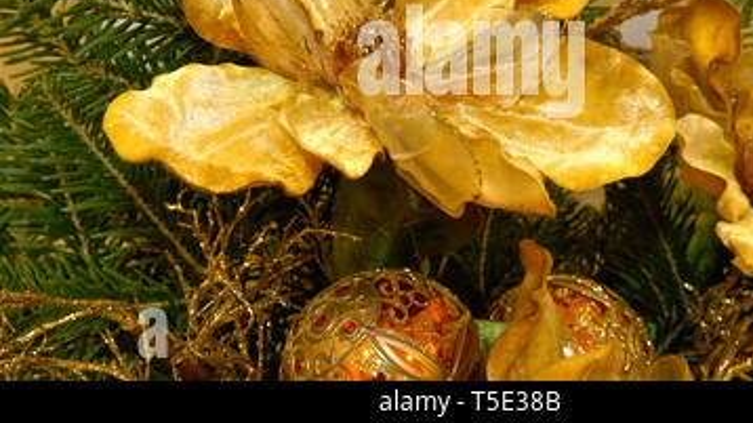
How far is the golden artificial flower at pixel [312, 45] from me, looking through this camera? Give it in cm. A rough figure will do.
about 53cm
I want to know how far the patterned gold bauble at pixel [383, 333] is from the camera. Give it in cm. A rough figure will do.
about 50cm
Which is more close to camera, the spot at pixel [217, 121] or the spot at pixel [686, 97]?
the spot at pixel [217, 121]
